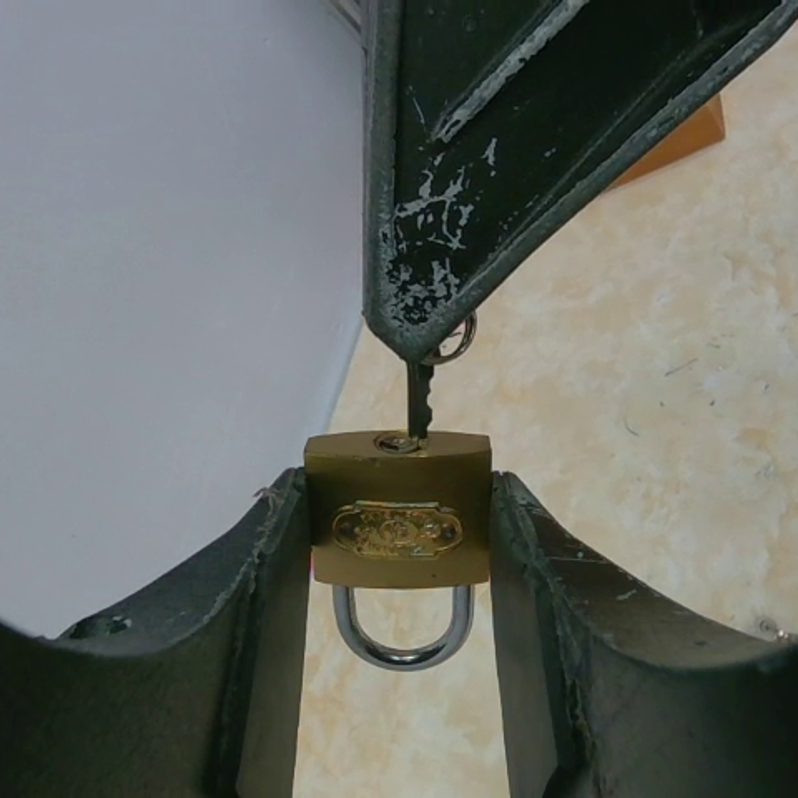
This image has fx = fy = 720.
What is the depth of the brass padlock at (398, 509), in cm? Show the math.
Real size ≈ 3.1 cm
Edge pixels: (398, 433), (398, 587)
Apparent size = 587 - 433 = 154 px
Depth = focal length × real size / apparent size = 720 × 3.1 / 154 = 14.5 cm
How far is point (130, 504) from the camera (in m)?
0.64
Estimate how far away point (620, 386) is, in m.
0.53
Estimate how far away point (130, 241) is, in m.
0.65
